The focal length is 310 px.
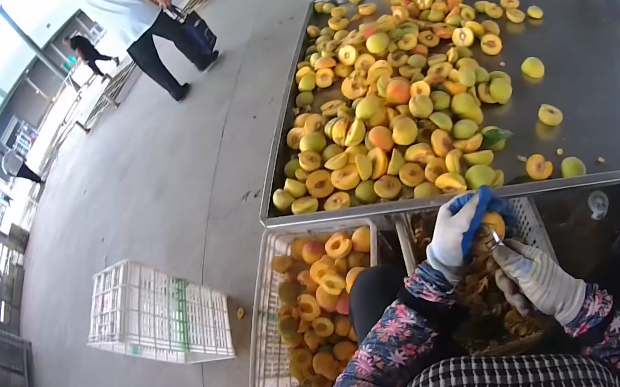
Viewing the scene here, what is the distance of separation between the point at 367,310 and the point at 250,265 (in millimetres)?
894

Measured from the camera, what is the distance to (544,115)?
1.773 feet

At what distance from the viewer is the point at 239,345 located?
112.2 centimetres

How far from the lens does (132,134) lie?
2747 millimetres

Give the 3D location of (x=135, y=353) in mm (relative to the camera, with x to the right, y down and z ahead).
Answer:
(-748, 622, 991)

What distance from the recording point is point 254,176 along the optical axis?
160.1 cm

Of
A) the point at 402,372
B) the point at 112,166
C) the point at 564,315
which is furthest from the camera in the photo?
the point at 112,166

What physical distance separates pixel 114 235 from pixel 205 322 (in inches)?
62.03

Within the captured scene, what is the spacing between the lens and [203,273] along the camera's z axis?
142.2cm

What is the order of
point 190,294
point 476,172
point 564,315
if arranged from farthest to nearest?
1. point 190,294
2. point 476,172
3. point 564,315

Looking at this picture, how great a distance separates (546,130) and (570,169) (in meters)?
0.161

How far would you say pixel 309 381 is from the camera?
0.820m

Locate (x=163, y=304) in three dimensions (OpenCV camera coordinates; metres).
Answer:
(-0.520, 0.366, 0.929)

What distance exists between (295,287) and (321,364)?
0.262m

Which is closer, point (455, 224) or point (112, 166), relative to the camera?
point (455, 224)

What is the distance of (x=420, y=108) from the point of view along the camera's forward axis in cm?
64.4

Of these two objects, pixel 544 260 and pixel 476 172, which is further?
pixel 476 172

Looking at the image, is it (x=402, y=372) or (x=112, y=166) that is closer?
(x=402, y=372)

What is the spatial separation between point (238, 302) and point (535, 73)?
53.60 inches

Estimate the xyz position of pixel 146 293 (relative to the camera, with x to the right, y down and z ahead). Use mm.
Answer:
(-560, 315, 887)

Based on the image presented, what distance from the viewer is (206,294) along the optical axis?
115.2cm

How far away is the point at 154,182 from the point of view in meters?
2.037

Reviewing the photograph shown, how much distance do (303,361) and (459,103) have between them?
824mm
